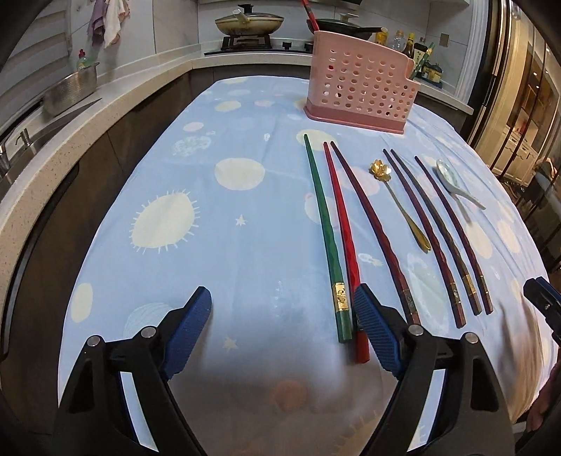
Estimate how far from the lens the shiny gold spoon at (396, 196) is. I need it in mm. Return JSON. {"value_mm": 203}
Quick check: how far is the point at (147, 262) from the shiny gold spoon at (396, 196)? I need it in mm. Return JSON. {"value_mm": 238}
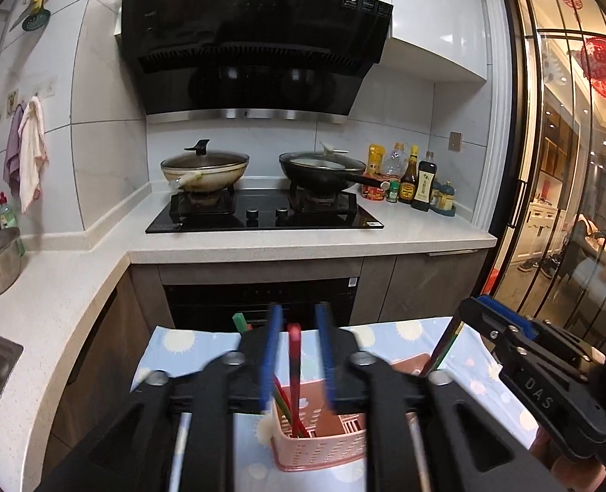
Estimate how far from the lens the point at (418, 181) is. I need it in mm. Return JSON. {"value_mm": 1024}
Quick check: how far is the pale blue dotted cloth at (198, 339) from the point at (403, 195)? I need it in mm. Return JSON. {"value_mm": 1044}
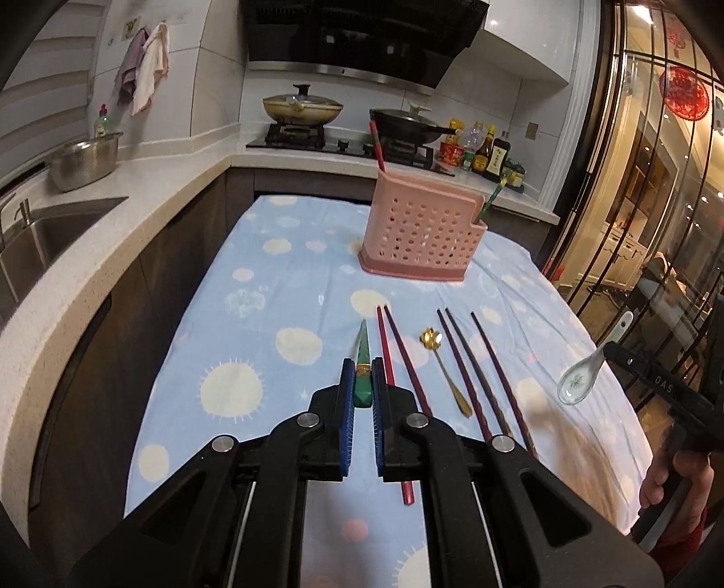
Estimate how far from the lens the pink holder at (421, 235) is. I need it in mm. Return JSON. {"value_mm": 389}
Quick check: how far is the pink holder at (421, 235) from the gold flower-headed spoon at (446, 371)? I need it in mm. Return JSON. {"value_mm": 195}
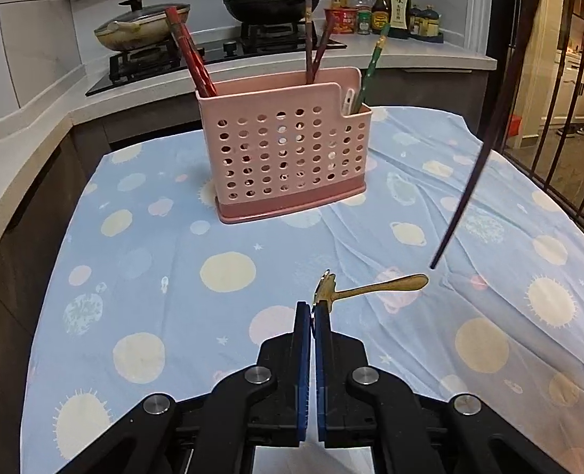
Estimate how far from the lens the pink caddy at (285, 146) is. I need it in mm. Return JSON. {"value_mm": 324}
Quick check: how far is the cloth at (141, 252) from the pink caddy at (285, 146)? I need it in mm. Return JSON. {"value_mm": 193}
